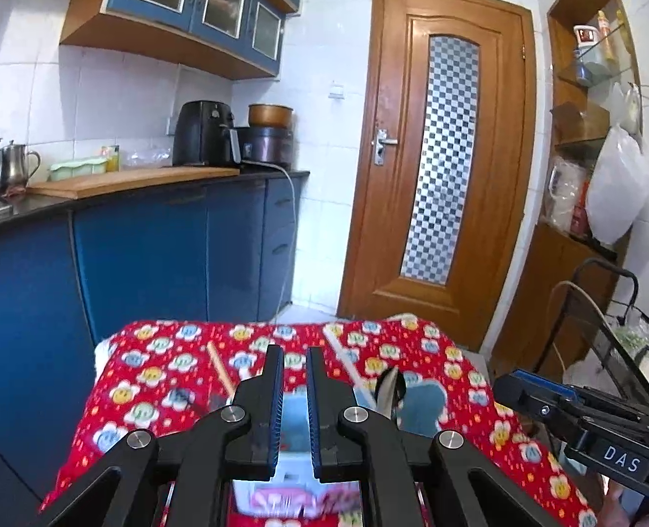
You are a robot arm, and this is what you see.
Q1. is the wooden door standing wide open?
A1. No, it's shut.

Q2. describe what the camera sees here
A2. A black gripper reaches over a red floral cloth holding a light blue container and utensils, in a kitchen with blue cabinets, white tiled walls and a wooden door.

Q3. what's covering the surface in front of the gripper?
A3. A red cloth with a colorful flower print.

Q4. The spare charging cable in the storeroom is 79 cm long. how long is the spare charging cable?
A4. 79 cm

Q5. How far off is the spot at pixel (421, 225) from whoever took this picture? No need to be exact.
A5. Along the camera's viewing axis, the spot at pixel (421, 225) is 148 cm out.

